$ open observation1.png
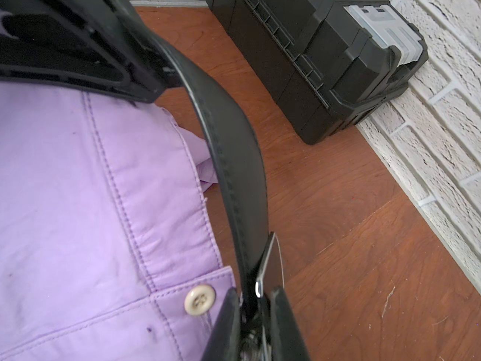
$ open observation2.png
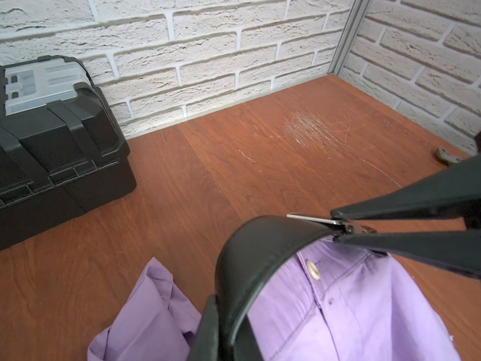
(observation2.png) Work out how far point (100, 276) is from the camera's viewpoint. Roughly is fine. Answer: 298 millimetres
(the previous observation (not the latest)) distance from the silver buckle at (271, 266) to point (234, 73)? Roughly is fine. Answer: 424 millimetres
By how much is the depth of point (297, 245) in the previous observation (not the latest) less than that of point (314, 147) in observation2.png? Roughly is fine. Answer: 172 millimetres
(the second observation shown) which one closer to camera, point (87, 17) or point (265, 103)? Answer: point (87, 17)
